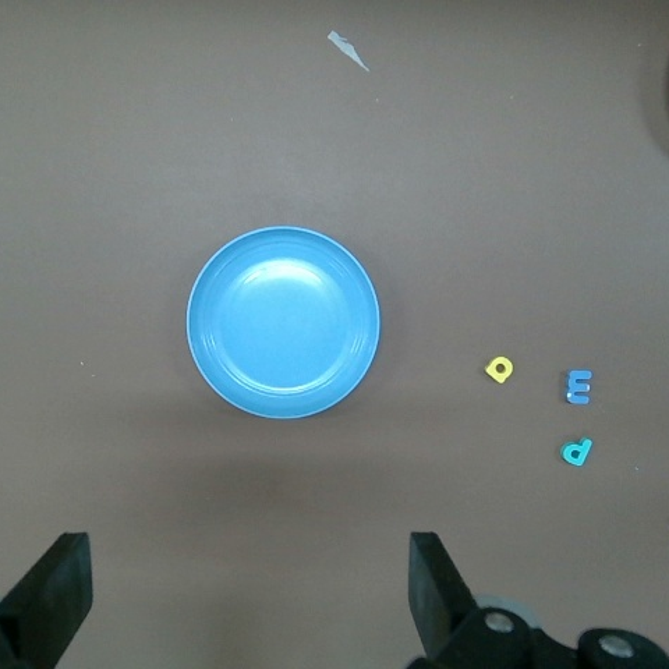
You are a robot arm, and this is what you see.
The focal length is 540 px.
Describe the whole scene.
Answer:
A round, empty plate sits on a flat, plain surface, with three small colourful letter-shaped pieces to its right. A pale scrap or mark is near the top, and dark gripper parts show at the bottom corners.
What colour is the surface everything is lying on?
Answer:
The surface is a brownish grey.
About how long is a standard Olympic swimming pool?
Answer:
50 metres
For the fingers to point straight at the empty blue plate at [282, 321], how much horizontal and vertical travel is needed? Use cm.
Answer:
right: 0.6, then up: 4.7
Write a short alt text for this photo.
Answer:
A plate and three small letter-shaped pieces lie on a plain surface, seen from above.
